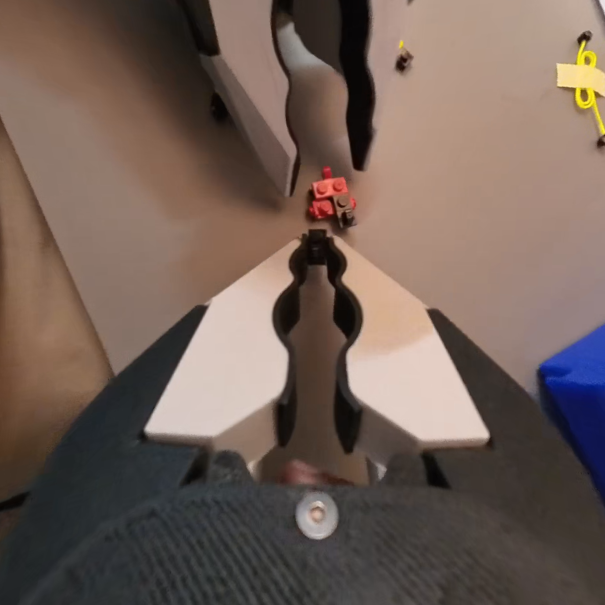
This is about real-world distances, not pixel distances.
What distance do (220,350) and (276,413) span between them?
0.067ft

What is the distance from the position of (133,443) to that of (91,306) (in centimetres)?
10.8

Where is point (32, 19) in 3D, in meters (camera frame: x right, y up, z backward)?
(-0.123, 0.130, -0.156)

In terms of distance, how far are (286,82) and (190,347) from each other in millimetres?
93

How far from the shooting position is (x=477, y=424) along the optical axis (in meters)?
0.067

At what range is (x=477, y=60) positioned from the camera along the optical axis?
0.186m

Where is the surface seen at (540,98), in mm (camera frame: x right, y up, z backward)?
(140, 121, -190)

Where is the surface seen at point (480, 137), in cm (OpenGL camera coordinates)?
(9.9, 9.2, -18.4)

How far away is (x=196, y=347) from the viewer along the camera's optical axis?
3.33 inches

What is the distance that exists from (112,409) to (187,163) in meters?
0.126

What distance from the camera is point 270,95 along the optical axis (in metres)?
0.114

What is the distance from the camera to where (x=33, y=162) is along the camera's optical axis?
6.04 inches

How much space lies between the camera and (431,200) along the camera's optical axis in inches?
7.01

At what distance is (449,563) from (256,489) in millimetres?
27

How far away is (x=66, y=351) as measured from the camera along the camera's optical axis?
0.197 metres

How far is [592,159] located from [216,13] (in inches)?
8.62

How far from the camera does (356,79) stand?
0.437ft

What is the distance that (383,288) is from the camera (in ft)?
0.330
